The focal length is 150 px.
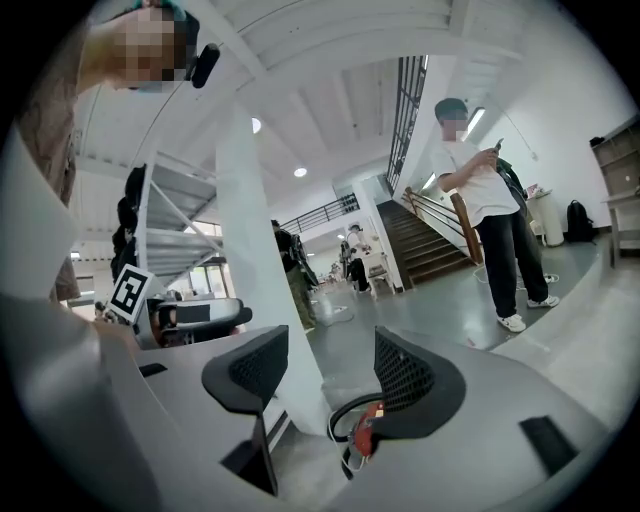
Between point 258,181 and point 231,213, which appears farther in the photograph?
point 258,181

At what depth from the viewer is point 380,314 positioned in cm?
177.5

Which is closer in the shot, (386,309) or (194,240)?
(194,240)

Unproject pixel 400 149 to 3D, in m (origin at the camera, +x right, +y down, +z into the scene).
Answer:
(2.170, -3.129, 3.690)

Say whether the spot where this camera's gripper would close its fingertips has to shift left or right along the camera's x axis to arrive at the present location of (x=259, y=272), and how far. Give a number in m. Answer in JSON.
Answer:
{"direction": "left", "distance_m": 0.352}

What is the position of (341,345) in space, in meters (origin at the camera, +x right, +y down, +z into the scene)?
(0.137, 0.888, 1.338)

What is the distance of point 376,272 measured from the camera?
273.0 centimetres

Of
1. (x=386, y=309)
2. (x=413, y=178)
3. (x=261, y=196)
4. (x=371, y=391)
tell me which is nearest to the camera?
(x=371, y=391)

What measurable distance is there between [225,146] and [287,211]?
6675 millimetres

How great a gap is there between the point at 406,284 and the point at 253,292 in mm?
2350

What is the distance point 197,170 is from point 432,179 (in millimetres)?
5167

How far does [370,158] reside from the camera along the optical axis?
620.4 centimetres

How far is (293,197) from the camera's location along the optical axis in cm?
717.4

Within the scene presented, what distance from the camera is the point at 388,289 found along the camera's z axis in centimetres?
279.0

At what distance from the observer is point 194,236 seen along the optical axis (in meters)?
0.688

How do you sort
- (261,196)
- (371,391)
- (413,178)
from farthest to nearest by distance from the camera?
(413,178) > (261,196) > (371,391)

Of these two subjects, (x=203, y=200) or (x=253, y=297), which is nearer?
(x=253, y=297)

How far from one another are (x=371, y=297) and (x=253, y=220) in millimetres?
2464

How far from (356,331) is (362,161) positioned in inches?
280.88

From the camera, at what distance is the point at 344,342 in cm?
138.2

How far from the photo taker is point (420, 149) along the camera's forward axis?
2434mm

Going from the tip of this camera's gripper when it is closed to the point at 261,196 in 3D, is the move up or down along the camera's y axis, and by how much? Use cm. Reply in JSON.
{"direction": "up", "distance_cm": 44.9}

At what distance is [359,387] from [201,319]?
1008mm

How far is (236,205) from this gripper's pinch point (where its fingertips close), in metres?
0.894

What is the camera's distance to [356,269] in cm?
337.3

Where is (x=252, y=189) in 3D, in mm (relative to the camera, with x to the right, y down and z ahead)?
(-478, -416, 861)

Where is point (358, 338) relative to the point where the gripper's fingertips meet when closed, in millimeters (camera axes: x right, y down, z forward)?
(316, 782, 1264)
